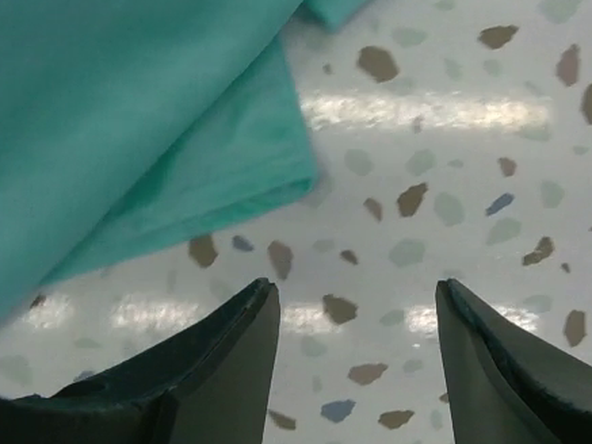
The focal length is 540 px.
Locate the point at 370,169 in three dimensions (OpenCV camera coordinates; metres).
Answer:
(0.038, -0.027, 0.272)

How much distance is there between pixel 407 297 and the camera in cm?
27.8

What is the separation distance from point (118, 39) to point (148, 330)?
147 mm

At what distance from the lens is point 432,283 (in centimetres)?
27.6

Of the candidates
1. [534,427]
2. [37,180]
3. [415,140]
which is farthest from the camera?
[415,140]

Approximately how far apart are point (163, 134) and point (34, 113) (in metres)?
0.051

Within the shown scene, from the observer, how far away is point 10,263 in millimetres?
262

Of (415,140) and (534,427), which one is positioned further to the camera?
(415,140)

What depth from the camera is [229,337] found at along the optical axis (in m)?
0.102

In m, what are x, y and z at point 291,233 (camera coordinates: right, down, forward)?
(-0.002, 0.006, 0.279)

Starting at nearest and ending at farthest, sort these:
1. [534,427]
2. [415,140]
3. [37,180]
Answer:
[534,427], [37,180], [415,140]

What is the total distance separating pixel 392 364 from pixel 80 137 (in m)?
0.188

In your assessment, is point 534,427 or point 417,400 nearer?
point 534,427

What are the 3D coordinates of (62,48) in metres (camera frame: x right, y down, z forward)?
(-0.090, -0.067, 0.218)

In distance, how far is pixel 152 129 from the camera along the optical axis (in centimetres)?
25.0

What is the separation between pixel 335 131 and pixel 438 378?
14.3 centimetres

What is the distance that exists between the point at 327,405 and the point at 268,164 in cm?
13.3

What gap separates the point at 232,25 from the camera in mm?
241

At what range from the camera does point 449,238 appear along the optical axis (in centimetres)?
27.2

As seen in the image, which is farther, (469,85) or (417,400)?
(417,400)

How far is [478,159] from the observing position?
0.266 meters

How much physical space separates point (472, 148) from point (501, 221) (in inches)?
1.63

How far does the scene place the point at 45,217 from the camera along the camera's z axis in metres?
0.255
